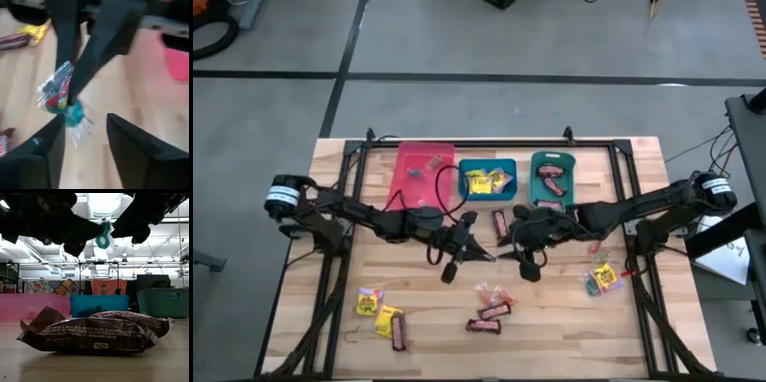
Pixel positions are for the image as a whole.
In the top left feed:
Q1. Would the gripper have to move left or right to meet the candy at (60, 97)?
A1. Left.

